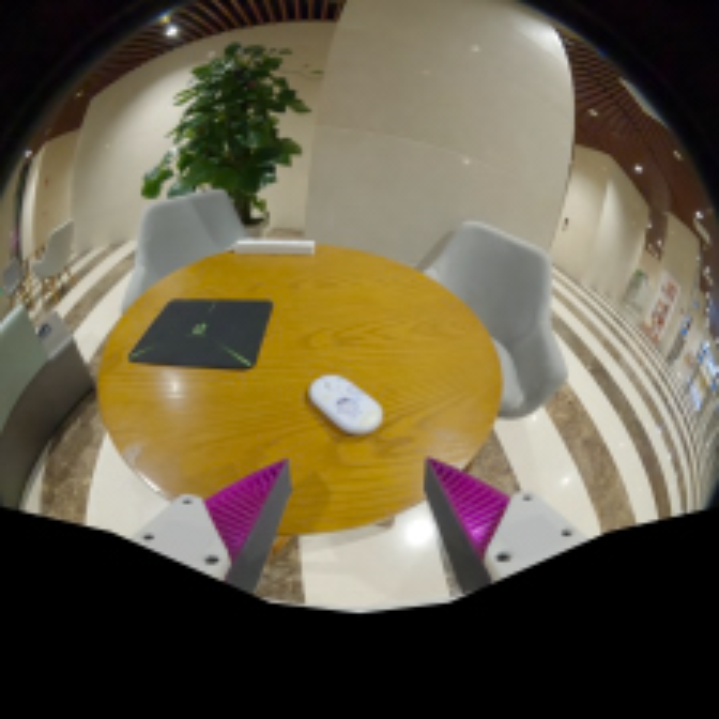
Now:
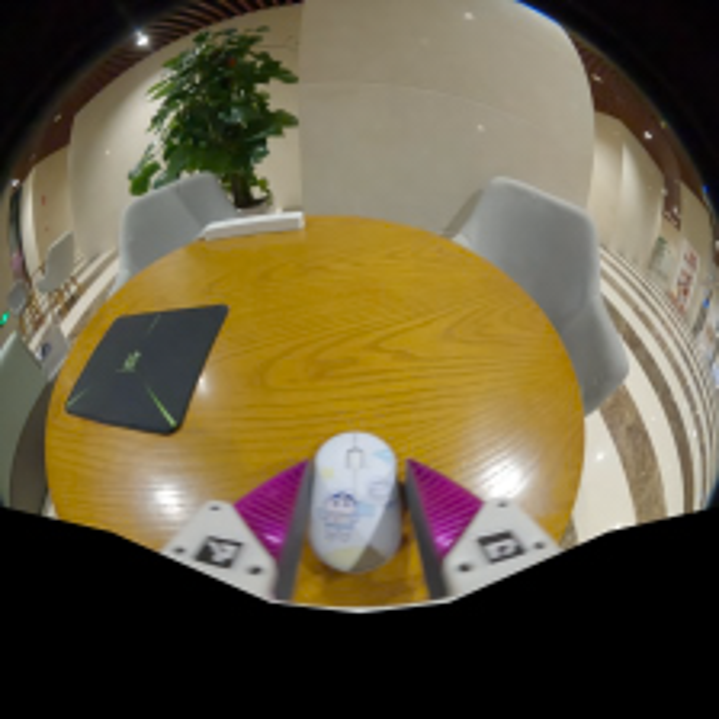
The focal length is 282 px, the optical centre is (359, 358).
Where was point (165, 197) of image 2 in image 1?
[182, 206]
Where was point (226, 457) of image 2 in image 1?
[288, 380]
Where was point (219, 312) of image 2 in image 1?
[267, 305]
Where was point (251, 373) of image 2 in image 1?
[298, 340]
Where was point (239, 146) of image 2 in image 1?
[249, 168]
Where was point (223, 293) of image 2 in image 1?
[264, 293]
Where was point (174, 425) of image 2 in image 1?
[249, 365]
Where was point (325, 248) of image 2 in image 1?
[333, 272]
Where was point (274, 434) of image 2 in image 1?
[317, 370]
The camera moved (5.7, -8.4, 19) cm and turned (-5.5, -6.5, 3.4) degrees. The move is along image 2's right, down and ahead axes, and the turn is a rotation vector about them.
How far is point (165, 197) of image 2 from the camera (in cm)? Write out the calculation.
Match in image 1: (182, 206)
Lens distortion: too large to triangulate
Depth by eye ≈ 81.7 cm
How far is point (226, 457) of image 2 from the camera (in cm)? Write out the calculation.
Match in image 1: (288, 380)
Lens distortion: too large to triangulate
Depth by eye ≈ 20.6 cm
